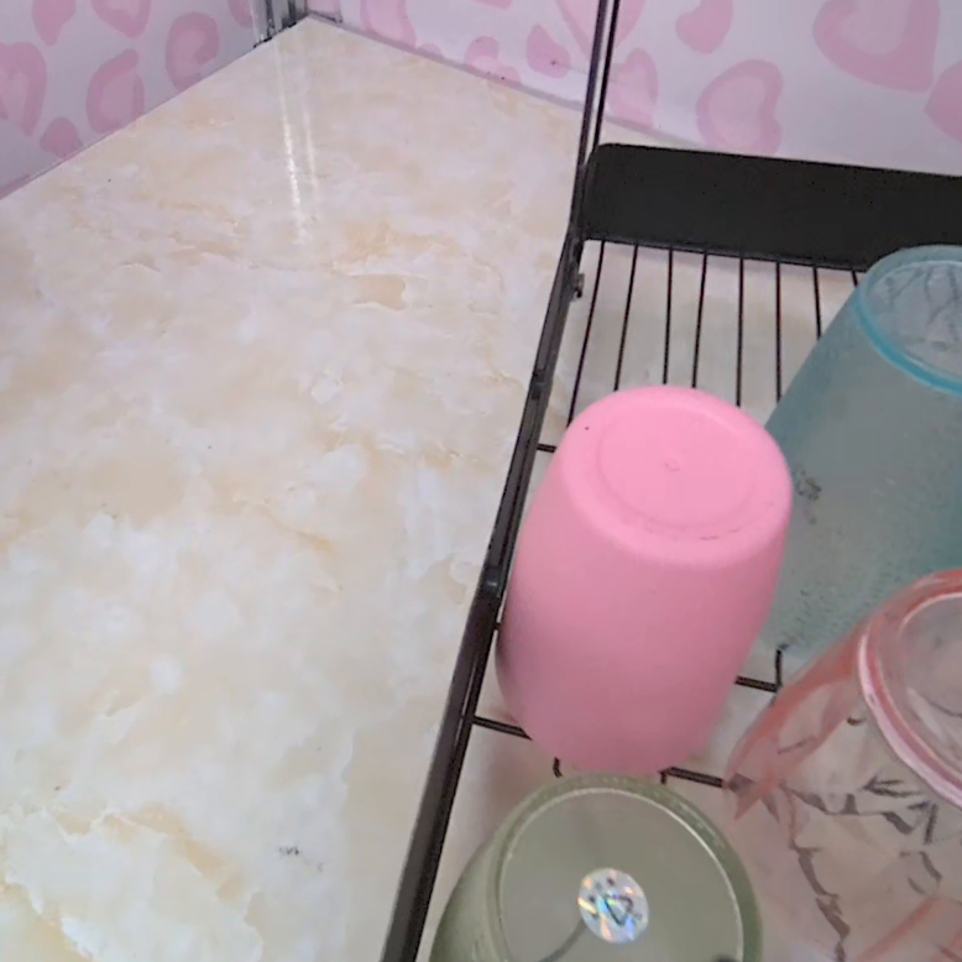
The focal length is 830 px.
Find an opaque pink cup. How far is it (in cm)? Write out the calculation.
Pixel: (653, 529)
Edges: (516, 553), (769, 608)
Apparent size = sqrt((769 - 516)^2 + (608 - 553)^2) = 259 px
Actual size ≈ 6.7 cm
Distance from the camera = focal length * actual size / apparent size = 830 * 6.7 / 259 = 21.5 cm
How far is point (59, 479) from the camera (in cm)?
40.6
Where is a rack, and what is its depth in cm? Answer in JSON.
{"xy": [719, 251], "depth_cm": 43.2}
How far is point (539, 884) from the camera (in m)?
0.167
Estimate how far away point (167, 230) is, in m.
0.520
